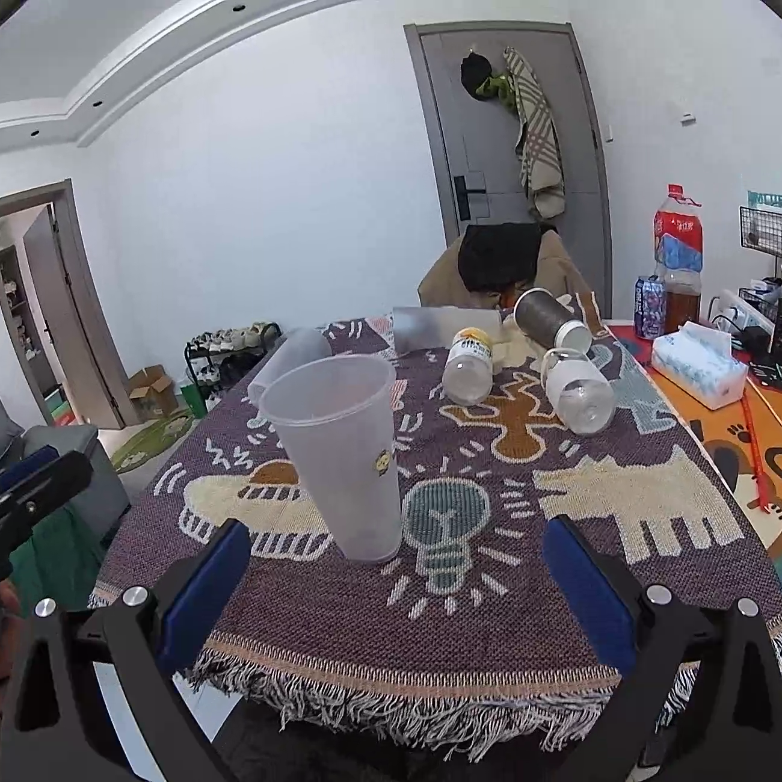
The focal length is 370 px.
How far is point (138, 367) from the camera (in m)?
2.470
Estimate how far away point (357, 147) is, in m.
1.551
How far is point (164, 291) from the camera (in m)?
2.100
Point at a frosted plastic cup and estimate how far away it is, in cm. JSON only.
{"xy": [343, 479], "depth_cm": 23.1}
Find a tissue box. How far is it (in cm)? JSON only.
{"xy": [687, 357], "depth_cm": 39.5}
